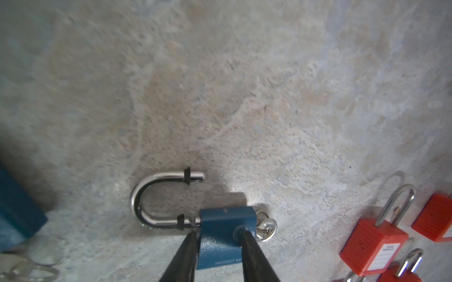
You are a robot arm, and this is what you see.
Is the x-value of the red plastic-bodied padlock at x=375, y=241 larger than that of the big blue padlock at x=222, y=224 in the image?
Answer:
yes
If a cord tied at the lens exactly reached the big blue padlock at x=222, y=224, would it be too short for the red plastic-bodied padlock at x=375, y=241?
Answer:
yes
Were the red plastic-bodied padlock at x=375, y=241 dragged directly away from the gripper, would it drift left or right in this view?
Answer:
right
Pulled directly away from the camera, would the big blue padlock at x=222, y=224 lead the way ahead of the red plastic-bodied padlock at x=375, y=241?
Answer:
no
